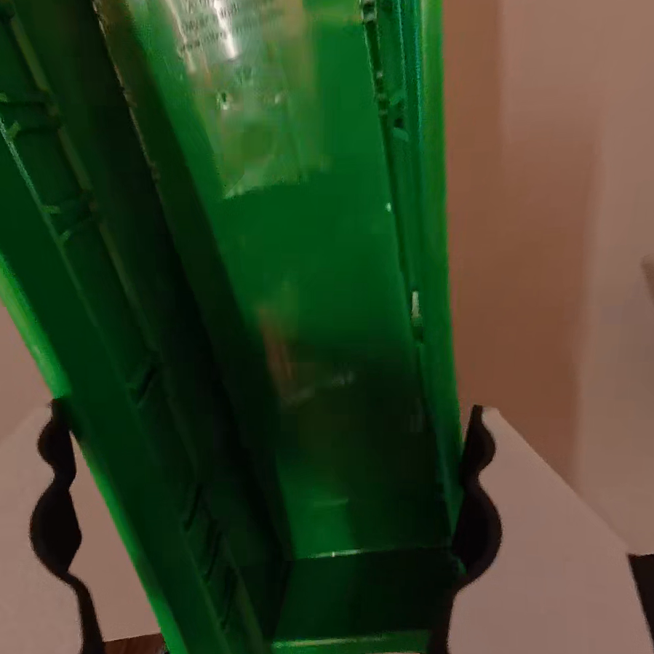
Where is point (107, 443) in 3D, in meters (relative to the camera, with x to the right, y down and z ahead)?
(-0.057, 0.030, 0.142)

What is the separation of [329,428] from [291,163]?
0.312 feet

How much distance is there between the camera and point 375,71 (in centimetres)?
18.8

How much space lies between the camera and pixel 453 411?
14.2cm

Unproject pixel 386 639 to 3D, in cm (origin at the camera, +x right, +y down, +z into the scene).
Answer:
(2.3, 12.2, 21.0)

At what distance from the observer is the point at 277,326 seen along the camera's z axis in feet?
0.712

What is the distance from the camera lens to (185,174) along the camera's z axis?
20.2cm

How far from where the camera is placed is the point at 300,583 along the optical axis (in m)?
0.240

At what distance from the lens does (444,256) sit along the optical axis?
13.4 cm

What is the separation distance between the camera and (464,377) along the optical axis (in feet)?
1.317

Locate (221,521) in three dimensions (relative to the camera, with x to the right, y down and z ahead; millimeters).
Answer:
(-38, 70, 197)

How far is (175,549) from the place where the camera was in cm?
16.1

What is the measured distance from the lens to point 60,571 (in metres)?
0.088
